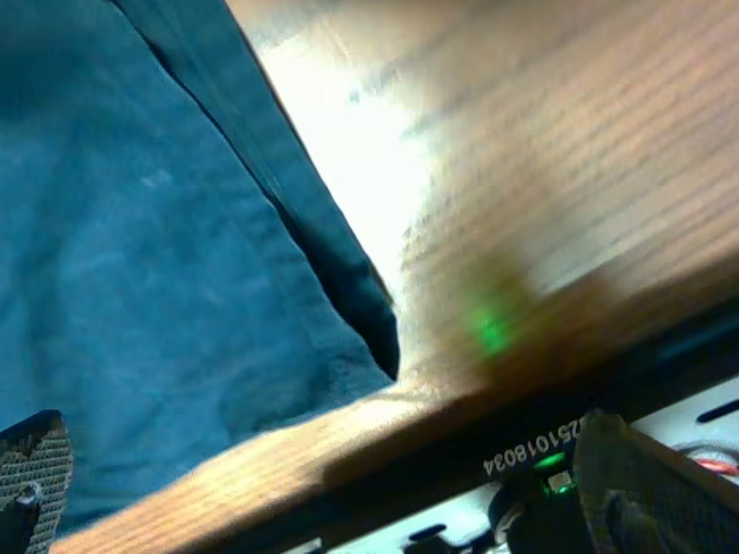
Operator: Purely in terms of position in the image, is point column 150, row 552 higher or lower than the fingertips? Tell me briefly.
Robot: Point column 150, row 552 is lower in the image.
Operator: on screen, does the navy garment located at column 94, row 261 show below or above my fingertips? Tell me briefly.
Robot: The navy garment located at column 94, row 261 appears above the fingertips in the picture.
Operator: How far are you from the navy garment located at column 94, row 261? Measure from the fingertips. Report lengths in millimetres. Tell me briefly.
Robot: The navy garment sits 95 mm from the gripper's fingertips.
